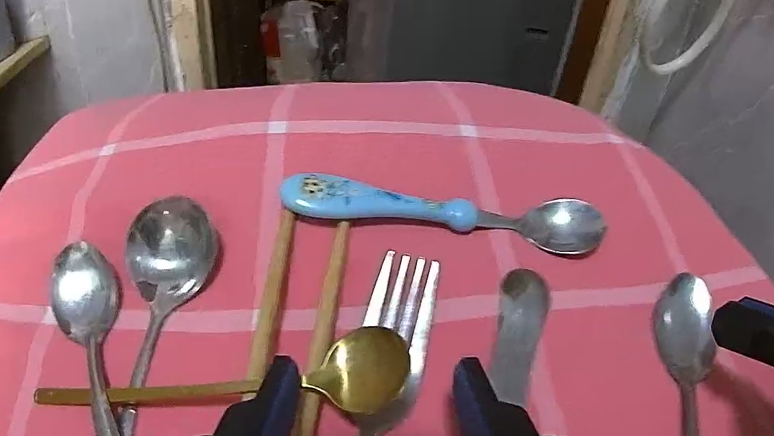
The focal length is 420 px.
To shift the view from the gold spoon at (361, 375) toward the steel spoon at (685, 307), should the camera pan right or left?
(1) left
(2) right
2
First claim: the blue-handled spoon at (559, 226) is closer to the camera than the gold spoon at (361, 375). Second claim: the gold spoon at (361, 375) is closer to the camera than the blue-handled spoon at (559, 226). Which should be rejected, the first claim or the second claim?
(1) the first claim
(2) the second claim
1
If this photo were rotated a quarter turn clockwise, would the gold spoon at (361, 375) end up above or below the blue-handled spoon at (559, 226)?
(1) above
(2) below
1
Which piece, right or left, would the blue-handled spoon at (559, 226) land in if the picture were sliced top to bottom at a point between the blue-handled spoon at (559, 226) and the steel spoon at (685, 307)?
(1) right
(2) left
2
